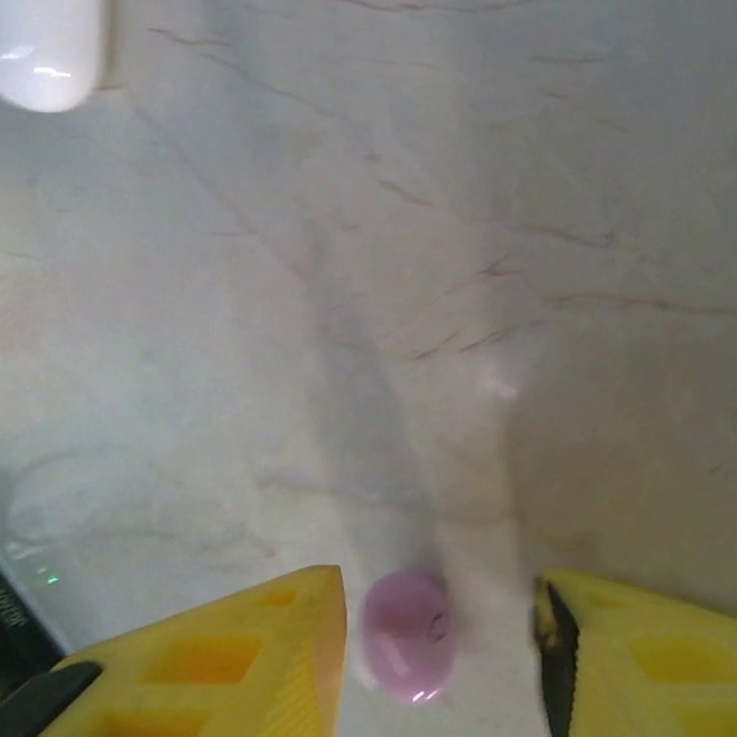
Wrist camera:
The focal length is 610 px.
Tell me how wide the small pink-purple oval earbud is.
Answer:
1.6 cm
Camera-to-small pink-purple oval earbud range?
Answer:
10.3 cm
